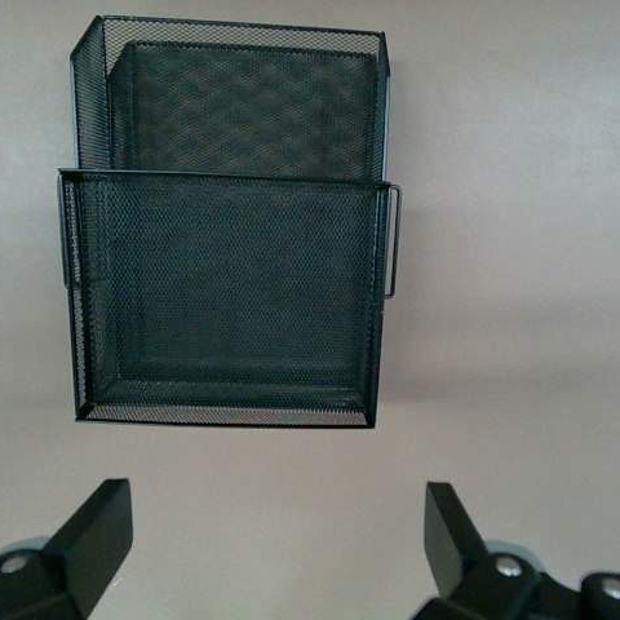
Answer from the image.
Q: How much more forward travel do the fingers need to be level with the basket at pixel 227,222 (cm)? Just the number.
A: 37.0
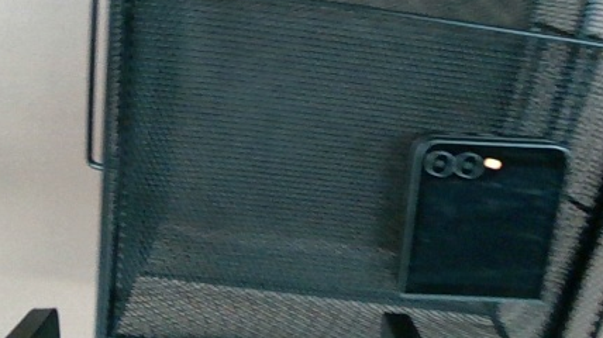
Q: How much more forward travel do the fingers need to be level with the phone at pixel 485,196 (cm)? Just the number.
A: 9.2
